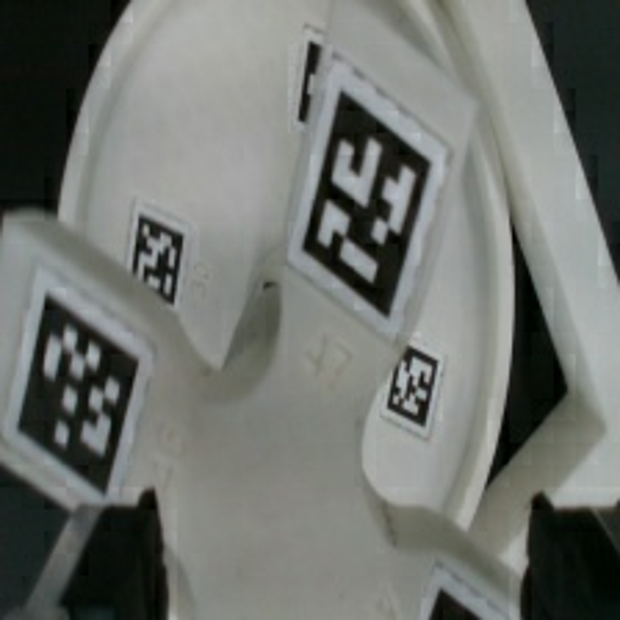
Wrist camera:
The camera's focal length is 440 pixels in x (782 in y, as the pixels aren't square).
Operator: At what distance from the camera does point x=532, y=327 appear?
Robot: 0.209 meters
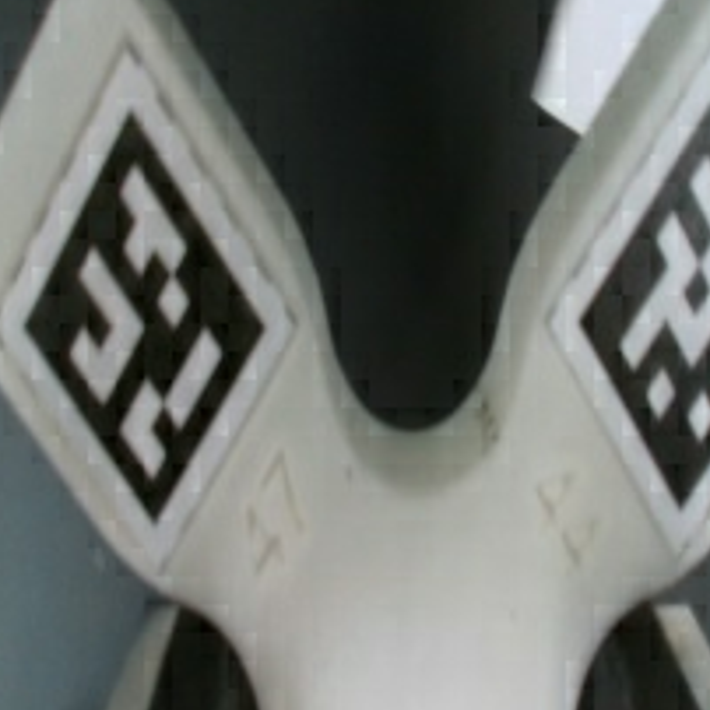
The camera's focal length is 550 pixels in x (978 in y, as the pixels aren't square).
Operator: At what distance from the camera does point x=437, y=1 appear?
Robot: 0.119 meters
